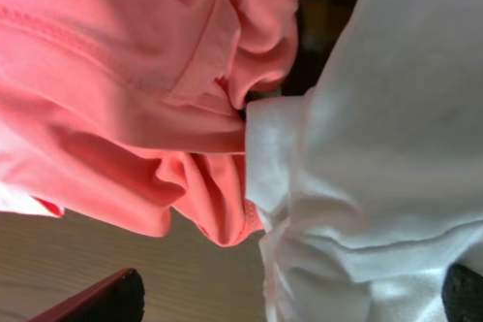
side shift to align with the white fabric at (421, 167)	Right by 0.040 meters.
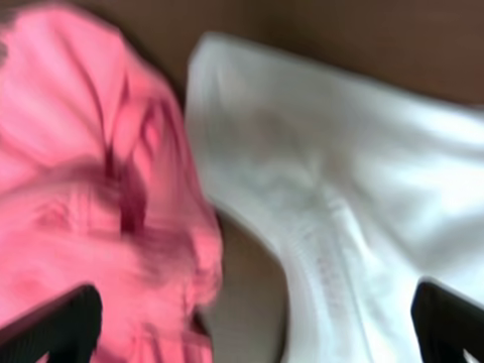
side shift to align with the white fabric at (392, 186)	Right by 0.093 meters.
